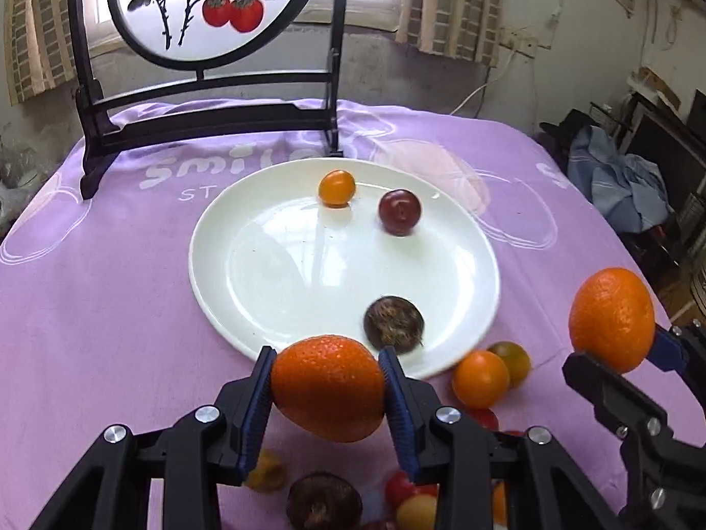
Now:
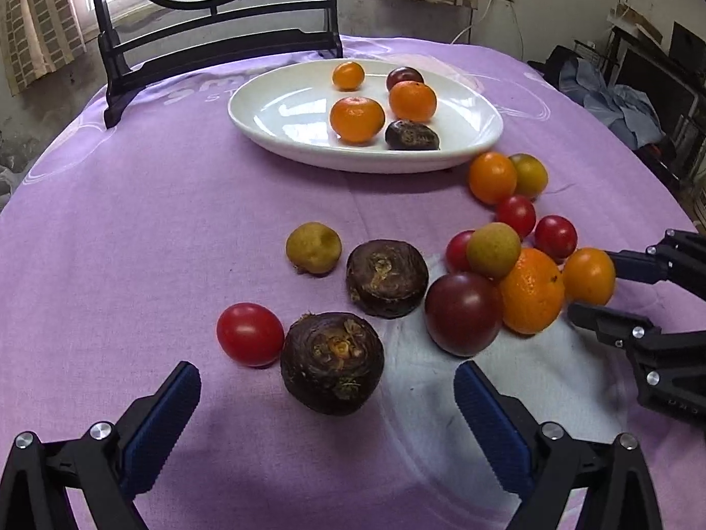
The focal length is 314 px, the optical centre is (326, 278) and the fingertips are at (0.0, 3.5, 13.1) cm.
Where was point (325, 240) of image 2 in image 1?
[270, 477]
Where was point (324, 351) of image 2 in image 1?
out of view
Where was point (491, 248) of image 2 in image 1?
[414, 527]
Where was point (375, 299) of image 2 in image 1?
out of view
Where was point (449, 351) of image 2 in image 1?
out of view
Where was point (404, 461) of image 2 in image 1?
out of view
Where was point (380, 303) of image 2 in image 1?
out of view
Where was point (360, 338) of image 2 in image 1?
out of view
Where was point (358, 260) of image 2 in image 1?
[297, 499]
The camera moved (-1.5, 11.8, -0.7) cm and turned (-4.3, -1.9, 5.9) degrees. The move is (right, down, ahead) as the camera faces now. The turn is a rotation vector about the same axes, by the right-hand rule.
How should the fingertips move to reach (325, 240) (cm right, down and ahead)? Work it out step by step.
Match in image 1: (270, 477)
Lens distortion: too large to triangulate
Depth by eye ≈ 16.0 cm
Right of the camera = (x - centre x) * depth / focal length = (325 - 326) * 16.0 / 314 = -0.1 cm
Down from the camera = (y - centre y) * depth / focal length = (240 - 278) * 16.0 / 314 = -1.9 cm
Offset = (right, down, depth) - fingertips = (-0.1, -1.9, 16.0) - (0.0, 3.5, 13.1) = (-0.1, -5.4, 2.9) cm
Is that point where the fingertips would close? no
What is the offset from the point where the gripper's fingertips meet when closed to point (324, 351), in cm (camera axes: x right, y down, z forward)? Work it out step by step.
Match in image 1: out of view, so can't triangulate
Depth by eye ≈ 12.0 cm
Right of the camera = (x - centre x) * depth / focal length = (324 - 326) * 12.0 / 314 = -0.1 cm
Down from the camera = (y - centre y) * depth / focal length = (351 - 278) * 12.0 / 314 = 2.8 cm
Offset = (right, down, depth) - fingertips = (-0.1, 2.8, 12.0) - (0.0, 3.5, 13.1) = (-0.1, -0.7, -1.1) cm
Is that point where the fingertips would close? yes
